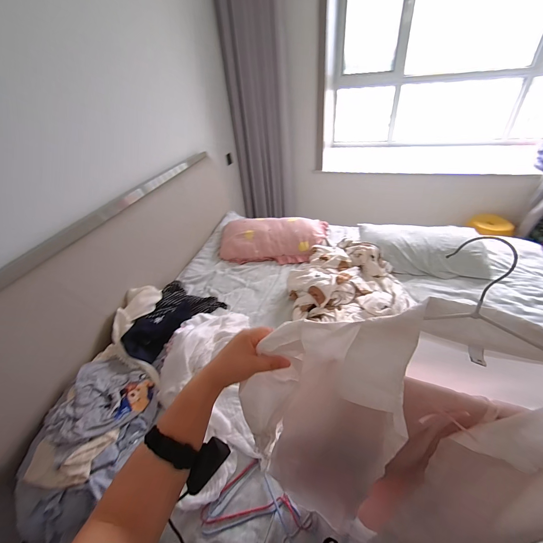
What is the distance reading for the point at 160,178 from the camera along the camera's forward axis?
1495 millimetres

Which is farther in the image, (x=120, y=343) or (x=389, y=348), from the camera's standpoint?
(x=120, y=343)

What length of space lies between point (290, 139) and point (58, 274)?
6.829 ft

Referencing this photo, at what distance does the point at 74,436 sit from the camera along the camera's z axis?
902 mm

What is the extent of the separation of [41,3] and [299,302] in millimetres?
1365

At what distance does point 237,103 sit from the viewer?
2301 mm

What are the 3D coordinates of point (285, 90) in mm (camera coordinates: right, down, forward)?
(112, -1452, 2228)

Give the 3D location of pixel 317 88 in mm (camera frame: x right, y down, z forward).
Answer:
(368, -1483, 2247)

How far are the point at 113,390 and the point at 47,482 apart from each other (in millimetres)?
286

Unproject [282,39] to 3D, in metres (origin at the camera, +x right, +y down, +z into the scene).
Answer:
(0.078, -1.694, 2.033)

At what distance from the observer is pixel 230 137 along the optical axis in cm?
242.4

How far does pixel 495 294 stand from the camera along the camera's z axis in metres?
1.36

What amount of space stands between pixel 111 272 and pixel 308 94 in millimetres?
2060

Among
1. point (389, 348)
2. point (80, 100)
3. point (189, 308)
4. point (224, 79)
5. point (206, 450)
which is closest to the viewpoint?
point (389, 348)

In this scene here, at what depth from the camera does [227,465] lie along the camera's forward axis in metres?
0.86

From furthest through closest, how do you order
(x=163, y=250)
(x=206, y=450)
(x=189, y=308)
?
(x=163, y=250) > (x=189, y=308) > (x=206, y=450)

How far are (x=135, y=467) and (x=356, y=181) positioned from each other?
9.192 feet

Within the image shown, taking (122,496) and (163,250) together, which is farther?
(163,250)

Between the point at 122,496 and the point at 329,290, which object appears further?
the point at 329,290

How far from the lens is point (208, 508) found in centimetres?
79.3

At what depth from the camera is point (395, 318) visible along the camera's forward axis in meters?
0.30

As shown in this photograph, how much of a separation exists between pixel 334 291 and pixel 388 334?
3.388 feet

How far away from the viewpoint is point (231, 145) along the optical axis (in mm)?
2461
